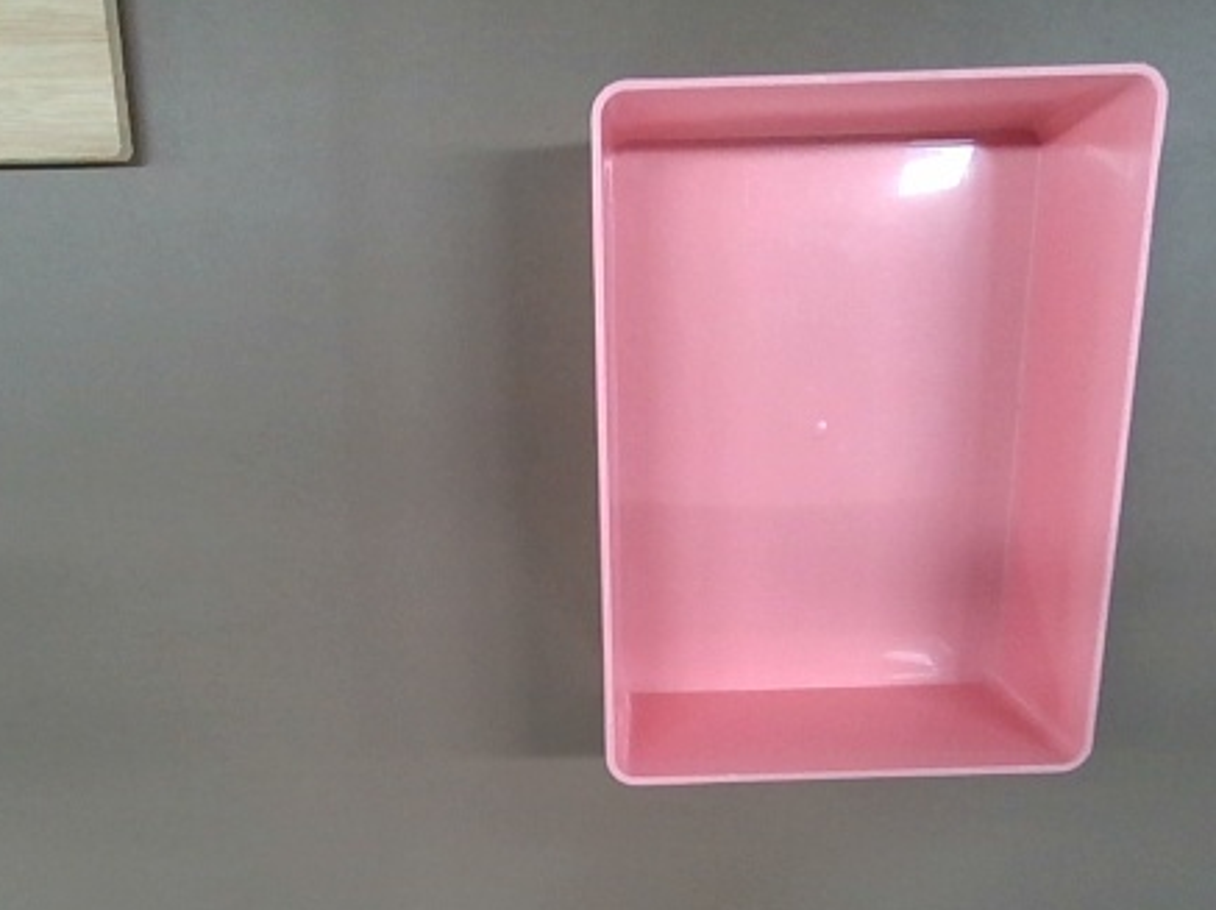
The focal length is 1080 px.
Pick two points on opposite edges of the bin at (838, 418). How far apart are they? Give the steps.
True size ≈ 32.3 cm
Edge pixels: (876, 76), (893, 775)
Size in pixels = √((893 − 876)² + (775 − 76)²) = 699 px
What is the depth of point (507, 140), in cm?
54.4
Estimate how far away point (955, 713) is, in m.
0.588
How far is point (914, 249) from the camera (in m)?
0.558
